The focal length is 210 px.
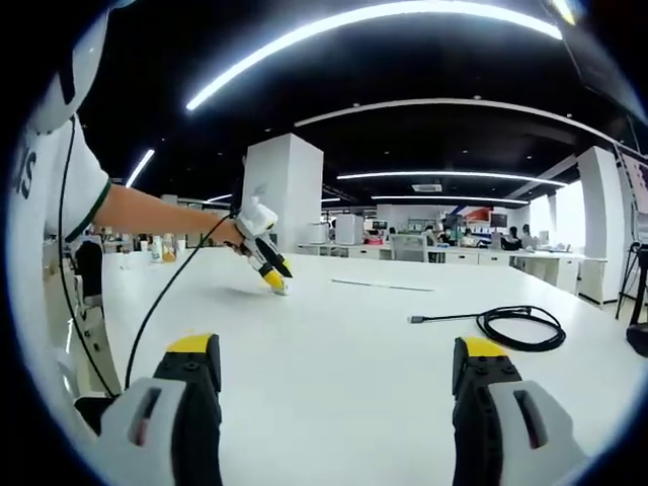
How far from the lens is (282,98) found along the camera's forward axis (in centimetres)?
234.9

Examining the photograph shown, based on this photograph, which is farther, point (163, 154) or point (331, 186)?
point (331, 186)

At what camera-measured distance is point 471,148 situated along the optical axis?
319.5 centimetres

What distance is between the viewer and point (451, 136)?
298.2cm

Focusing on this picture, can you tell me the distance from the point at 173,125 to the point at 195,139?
655 millimetres

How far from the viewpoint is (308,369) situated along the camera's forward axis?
196 millimetres

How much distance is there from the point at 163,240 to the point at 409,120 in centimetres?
344.0

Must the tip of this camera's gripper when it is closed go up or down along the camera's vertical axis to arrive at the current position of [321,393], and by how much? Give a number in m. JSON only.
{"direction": "down", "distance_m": 0.075}

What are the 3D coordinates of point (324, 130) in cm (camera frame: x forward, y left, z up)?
(331.6, 20.5, 202.6)

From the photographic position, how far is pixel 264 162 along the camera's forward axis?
3338mm

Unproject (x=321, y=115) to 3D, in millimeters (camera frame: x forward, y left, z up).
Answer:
(2796, 225, 1981)

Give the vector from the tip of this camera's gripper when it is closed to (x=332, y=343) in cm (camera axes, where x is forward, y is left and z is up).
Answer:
(12.7, 1.6, -7.0)

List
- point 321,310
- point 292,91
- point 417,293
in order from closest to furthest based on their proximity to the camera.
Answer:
point 321,310 → point 417,293 → point 292,91

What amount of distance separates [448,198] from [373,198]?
2.085 meters

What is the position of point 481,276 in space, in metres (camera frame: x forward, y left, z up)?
(0.638, -0.524, -0.109)

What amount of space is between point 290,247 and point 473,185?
5047 mm

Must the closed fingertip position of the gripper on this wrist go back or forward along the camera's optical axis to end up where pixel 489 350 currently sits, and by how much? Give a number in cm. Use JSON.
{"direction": "back", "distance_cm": 4.9}

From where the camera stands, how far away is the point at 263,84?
200.6cm

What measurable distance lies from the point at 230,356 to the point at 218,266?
0.731 metres

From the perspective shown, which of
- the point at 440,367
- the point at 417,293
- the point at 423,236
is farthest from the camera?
the point at 423,236

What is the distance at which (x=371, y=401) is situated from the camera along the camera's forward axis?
0.477ft

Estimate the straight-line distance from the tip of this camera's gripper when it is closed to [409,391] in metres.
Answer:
0.099

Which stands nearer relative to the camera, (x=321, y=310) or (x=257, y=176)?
(x=321, y=310)

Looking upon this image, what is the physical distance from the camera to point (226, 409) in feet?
0.384

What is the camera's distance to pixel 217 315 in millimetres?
316

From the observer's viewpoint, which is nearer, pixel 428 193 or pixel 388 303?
pixel 388 303

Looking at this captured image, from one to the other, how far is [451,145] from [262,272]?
4.161 metres
